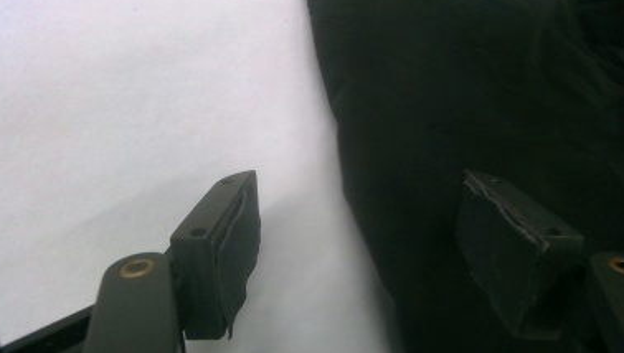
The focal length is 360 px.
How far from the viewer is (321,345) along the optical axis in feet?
0.352

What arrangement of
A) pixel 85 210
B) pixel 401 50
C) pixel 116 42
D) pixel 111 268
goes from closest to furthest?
pixel 111 268
pixel 85 210
pixel 116 42
pixel 401 50

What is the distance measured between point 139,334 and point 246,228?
3.7cm

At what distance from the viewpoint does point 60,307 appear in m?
0.096

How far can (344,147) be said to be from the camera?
125 mm

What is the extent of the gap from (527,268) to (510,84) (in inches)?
5.15

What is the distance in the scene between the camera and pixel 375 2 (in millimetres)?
164

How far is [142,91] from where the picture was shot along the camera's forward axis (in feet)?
0.425

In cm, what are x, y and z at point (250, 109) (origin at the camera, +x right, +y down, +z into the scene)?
(-2.3, -2.6, 13.7)

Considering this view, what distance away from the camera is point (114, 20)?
0.457 ft

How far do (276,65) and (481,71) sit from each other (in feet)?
0.320

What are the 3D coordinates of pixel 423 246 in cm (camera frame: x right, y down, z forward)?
(3.3, 2.1, 10.5)

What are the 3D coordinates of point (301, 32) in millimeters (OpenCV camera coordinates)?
(-5, -65, 160)

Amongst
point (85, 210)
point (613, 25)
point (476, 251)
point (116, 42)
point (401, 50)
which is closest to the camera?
point (476, 251)

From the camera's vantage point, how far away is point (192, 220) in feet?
0.241

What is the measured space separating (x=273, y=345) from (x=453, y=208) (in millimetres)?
70

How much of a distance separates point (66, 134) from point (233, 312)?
87mm

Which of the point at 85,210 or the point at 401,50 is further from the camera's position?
the point at 401,50

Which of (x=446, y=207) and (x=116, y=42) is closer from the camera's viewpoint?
(x=446, y=207)

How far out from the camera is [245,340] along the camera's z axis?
0.103 meters

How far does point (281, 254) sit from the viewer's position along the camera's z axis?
11.6cm

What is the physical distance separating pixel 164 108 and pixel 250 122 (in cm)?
3.1

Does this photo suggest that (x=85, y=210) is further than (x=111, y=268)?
Yes
